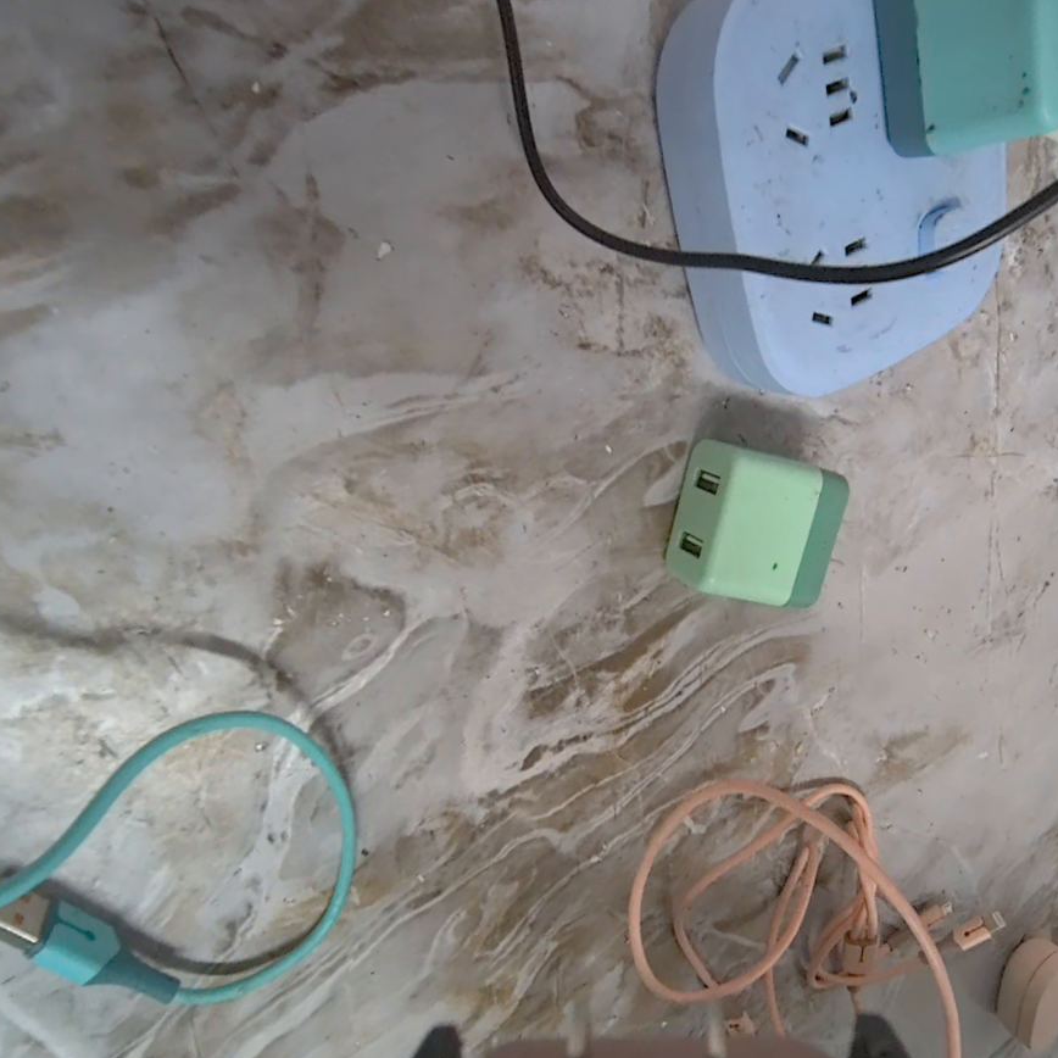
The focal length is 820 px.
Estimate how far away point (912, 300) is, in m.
0.233
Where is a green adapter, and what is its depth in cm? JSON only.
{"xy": [755, 530], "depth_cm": 23.7}
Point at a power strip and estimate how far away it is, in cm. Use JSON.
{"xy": [788, 170], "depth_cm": 19.9}
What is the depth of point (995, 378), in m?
0.306
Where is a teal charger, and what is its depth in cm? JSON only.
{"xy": [998, 33], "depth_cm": 17.4}
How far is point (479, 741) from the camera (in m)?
0.242
